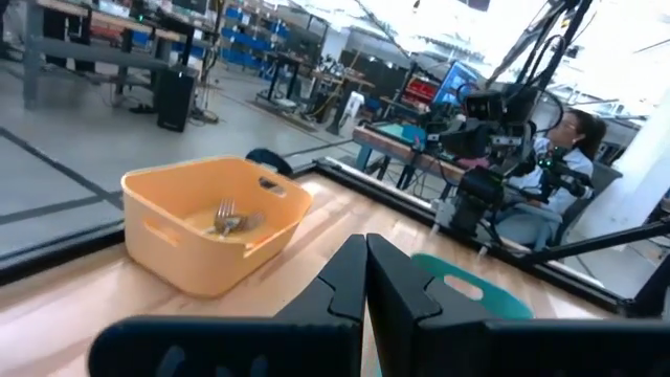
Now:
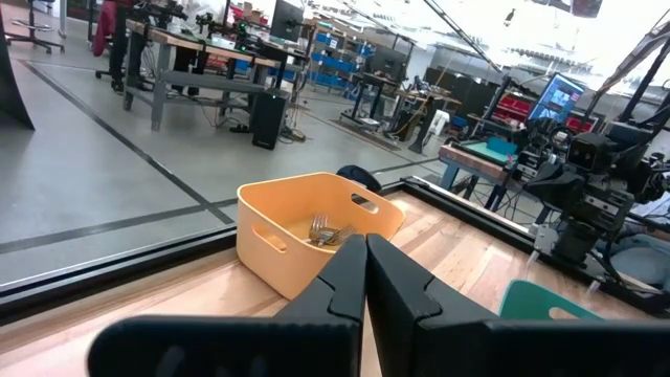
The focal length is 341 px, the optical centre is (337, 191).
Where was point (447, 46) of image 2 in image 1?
[360, 30]
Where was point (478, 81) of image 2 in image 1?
[390, 65]
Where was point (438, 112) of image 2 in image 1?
[353, 94]
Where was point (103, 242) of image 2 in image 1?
out of view
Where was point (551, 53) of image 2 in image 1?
[451, 42]
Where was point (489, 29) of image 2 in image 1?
[398, 15]
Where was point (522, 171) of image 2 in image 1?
[428, 149]
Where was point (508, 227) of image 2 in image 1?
[413, 204]
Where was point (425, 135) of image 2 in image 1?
[341, 117]
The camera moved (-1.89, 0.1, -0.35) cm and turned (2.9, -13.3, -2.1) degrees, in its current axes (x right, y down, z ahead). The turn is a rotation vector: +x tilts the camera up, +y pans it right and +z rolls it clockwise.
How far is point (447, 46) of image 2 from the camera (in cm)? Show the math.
Match in image 1: (360, 30)
Lens distortion: small
With the camera's turn undone = (360, 30) rotated by (-2.9, 13.3, 2.1) degrees = (447, 46)
Parallax in x = 447 - 447 = 0 px, too small to triangulate
Depth by eye: about 479.1 cm
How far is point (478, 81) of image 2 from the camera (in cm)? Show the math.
Match in image 1: (390, 65)
Lens distortion: small
With the camera's turn undone = (390, 65) rotated by (-2.9, 13.3, 2.1) degrees = (479, 80)
Parallax in x = 479 - 478 = 1 px, too small to triangulate
Depth by eye: about 466.0 cm
